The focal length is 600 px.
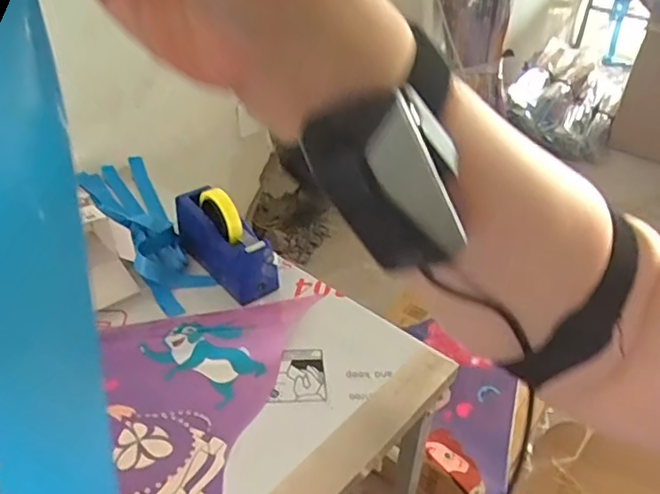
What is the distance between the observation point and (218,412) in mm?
749

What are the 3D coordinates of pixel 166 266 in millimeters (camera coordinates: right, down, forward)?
(-249, 30, 915)

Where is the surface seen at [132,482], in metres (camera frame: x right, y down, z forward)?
(-0.220, 0.263, 0.669)

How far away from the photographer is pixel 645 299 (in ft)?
0.908

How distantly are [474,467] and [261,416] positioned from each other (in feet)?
1.639

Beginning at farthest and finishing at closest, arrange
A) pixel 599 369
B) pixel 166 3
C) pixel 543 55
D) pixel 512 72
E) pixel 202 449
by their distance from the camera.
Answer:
pixel 543 55, pixel 512 72, pixel 202 449, pixel 599 369, pixel 166 3

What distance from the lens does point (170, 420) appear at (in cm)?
74.0

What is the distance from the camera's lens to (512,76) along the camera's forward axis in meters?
2.028

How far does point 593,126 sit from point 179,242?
170.6 cm

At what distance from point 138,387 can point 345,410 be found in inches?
10.60

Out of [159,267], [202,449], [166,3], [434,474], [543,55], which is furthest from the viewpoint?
[543,55]

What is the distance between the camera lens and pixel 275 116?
212 millimetres

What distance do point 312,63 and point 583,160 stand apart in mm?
2107

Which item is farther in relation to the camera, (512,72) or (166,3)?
(512,72)

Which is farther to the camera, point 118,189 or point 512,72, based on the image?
point 512,72

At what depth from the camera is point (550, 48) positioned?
93.47 inches

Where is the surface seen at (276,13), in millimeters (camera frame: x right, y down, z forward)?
(-16, -70, 180)

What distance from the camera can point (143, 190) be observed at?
1077mm

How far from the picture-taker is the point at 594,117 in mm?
2140

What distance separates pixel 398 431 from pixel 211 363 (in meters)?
0.264

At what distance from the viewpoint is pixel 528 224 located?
0.836 feet

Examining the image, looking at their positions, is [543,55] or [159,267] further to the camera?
[543,55]

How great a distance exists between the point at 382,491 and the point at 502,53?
1305mm
